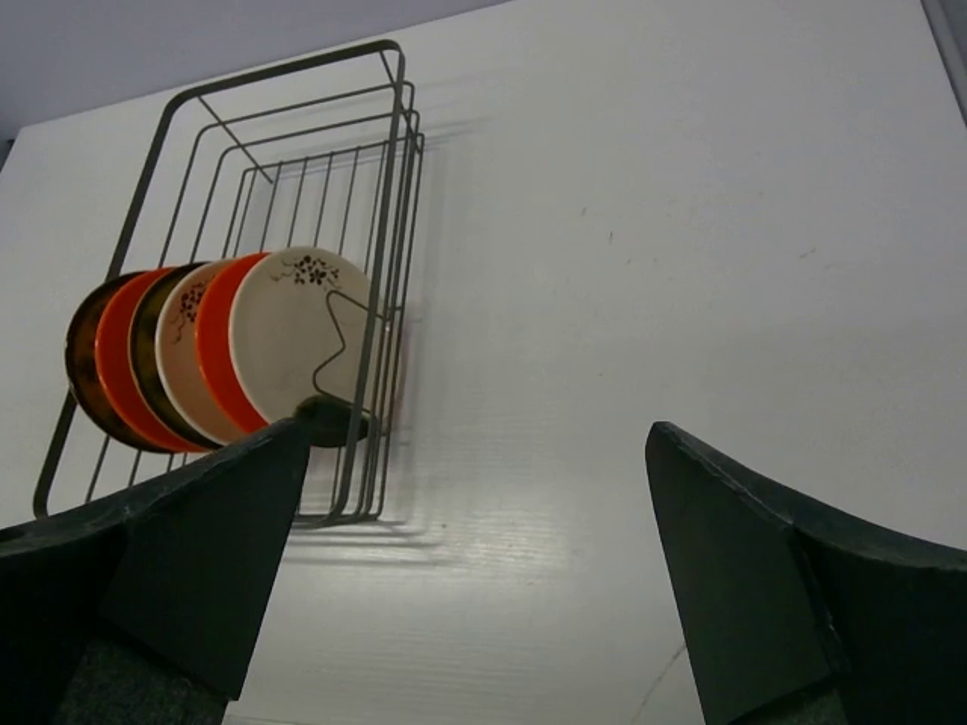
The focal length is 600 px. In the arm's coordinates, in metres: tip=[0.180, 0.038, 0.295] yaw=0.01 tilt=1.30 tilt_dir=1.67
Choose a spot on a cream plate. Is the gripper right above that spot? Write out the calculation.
Cream plate: pixel (295, 348)
Where the gripper would land: (619, 552)
Offset right in the picture ≈ -0.203 m
Offset up in the picture ≈ 0.133 m
Picture right, in the arm's axes = (cos(yaw), sin(yaw)) = (cos(0.01), sin(0.01)) = (1.000, 0.010)
Picture up, in the arm's axes = (-sin(yaw), cos(yaw)) = (-0.010, 1.000)
Move = offset right × picture right + offset up × picture up = -0.203 × (1.000, 0.010) + 0.133 × (-0.010, 1.000) = (-0.204, 0.131) m
New position = tip + move = (0.180, 0.038) + (-0.204, 0.131) = (-0.024, 0.169) m
Distance to move = √((-0.204)² + 0.131²) = 0.242 m
Lined up (within 0.02 m)? 0.242 ≥ 0.02, so no
